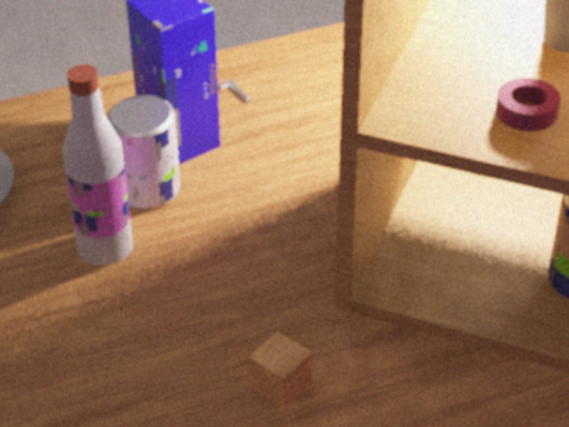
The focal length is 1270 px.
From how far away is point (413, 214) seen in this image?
1.389 meters

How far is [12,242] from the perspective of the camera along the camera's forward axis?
1.383 metres

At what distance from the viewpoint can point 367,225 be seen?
1.284 meters

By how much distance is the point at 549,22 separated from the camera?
1229 millimetres

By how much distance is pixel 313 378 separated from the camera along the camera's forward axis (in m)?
1.239

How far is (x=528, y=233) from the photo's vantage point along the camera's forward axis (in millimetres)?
1367

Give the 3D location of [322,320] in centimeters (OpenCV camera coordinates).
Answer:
(3.8, 10.9, 129.5)

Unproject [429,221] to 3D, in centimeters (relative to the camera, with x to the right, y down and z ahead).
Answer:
(15.5, 0.9, 138.1)

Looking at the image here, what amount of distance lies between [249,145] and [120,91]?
7.75 inches

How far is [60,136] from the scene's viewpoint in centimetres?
152.0

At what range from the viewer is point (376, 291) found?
1.302 m

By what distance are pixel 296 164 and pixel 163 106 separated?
0.607 feet

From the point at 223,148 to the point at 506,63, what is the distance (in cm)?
40.1

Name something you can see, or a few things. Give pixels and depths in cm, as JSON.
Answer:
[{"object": "cube", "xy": [280, 369], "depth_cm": 119.1}]
